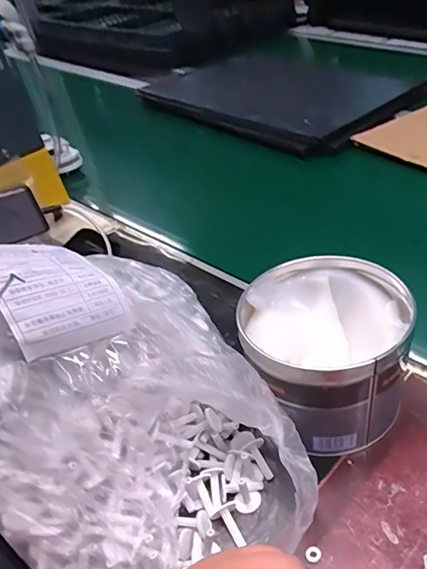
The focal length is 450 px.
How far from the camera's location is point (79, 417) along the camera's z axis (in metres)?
0.310

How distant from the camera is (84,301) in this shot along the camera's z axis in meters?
0.325

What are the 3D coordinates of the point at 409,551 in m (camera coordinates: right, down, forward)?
(0.130, 0.179, 0.251)

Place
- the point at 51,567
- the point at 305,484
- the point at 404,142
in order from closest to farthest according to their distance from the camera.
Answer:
1. the point at 305,484
2. the point at 51,567
3. the point at 404,142

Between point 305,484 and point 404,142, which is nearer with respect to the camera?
point 305,484

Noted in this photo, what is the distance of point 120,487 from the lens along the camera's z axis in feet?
0.956

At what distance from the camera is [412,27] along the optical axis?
1.528m

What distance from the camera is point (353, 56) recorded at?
1511 millimetres

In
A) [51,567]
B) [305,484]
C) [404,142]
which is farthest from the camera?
[404,142]

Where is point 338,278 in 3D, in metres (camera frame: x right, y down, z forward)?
(0.105, -0.002, 0.369)

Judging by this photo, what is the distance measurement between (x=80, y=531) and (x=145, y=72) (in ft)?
4.970

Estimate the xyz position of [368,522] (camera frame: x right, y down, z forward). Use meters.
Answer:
(0.108, 0.168, 0.273)

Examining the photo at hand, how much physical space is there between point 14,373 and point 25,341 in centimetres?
2.5

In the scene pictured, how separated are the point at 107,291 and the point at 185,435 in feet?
0.390

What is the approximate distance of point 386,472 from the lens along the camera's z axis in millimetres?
302

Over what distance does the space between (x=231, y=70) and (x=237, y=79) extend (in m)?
0.032

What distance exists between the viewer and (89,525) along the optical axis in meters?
0.285

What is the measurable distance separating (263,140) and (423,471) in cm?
68.9

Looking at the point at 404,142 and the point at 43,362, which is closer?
the point at 43,362

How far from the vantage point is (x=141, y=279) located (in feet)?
1.279

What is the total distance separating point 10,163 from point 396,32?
4.182ft

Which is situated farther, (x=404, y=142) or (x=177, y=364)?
(x=404, y=142)

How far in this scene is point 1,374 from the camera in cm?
30.2
